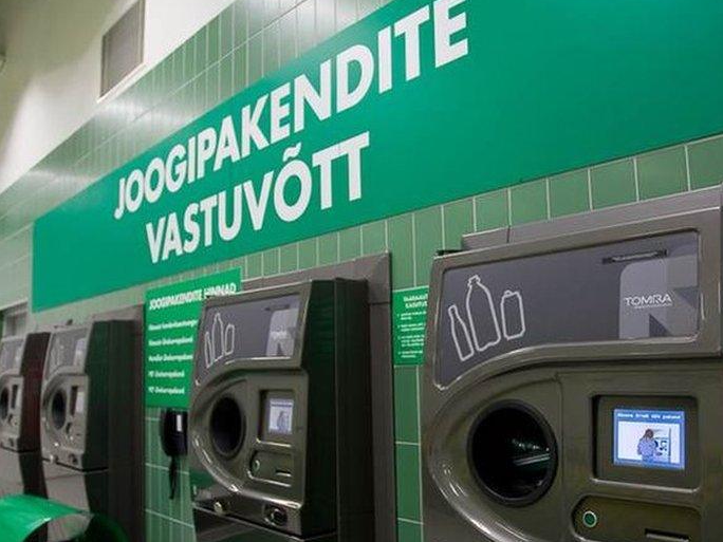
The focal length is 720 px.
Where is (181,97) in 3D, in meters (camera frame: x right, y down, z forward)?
(-0.81, -0.78, 3.31)

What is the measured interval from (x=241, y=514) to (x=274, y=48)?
162 cm

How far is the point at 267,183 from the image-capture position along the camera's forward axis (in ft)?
8.50

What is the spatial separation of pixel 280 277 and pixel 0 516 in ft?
5.32

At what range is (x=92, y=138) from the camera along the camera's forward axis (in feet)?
14.1

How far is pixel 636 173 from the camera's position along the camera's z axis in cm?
142

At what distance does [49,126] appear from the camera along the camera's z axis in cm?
511

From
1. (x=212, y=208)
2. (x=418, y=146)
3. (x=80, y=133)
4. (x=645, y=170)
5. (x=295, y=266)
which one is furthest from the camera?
(x=80, y=133)

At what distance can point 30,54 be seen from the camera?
5642mm

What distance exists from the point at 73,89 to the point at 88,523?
2.81 metres

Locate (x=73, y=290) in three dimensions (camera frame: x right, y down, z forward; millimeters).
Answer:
(-1698, 113, 4388)

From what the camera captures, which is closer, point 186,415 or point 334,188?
point 334,188

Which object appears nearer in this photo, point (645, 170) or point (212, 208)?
point (645, 170)

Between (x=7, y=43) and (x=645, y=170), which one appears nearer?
(x=645, y=170)

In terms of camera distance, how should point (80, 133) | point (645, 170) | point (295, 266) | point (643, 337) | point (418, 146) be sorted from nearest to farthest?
point (643, 337)
point (645, 170)
point (418, 146)
point (295, 266)
point (80, 133)

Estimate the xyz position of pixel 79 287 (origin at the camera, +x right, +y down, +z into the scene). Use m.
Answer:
(-1.62, 0.10, 4.29)

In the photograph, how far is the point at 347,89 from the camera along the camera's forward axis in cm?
224

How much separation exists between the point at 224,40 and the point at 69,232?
202 centimetres

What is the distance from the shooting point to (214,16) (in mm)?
3114

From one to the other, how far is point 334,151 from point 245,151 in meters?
0.57

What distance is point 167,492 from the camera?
316 centimetres

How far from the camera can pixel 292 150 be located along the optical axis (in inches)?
97.2

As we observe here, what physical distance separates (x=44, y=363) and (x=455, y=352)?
3192mm
